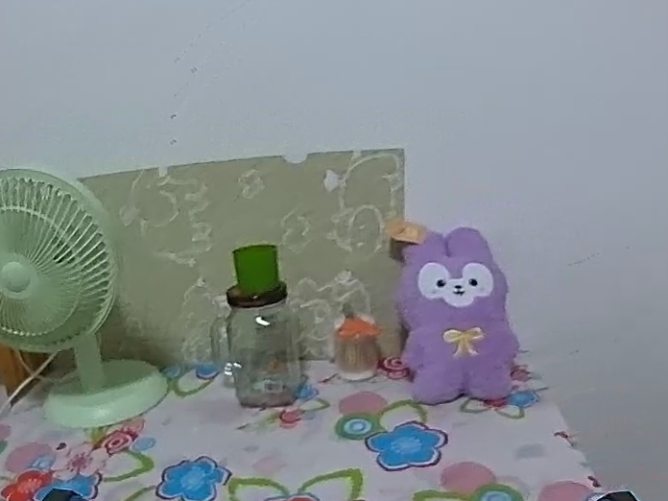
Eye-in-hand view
Before I do anything, I need to know how wide the purple plush toy is. In centimetres, please. -> 12.3 cm.
Need to know the nearer one: the mint desk fan or the purple plush toy. -> The mint desk fan.
